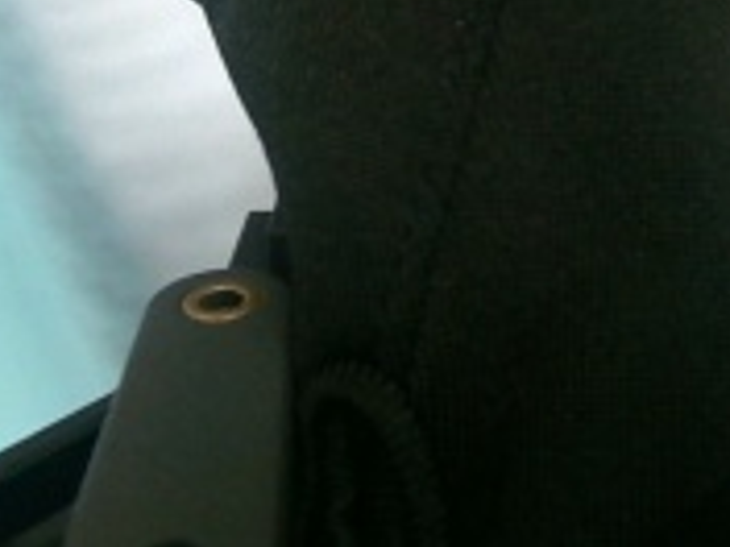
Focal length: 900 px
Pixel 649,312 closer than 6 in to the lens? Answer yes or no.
Yes
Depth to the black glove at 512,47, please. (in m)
It's about 0.066 m away.
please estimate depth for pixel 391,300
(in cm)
Somewhere near 7.0 cm.
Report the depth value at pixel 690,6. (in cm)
Its depth is about 6.6 cm.
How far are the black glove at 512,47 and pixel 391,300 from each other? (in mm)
About 21 mm, straight-line.
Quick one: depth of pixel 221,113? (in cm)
Roughly 23.9 cm.
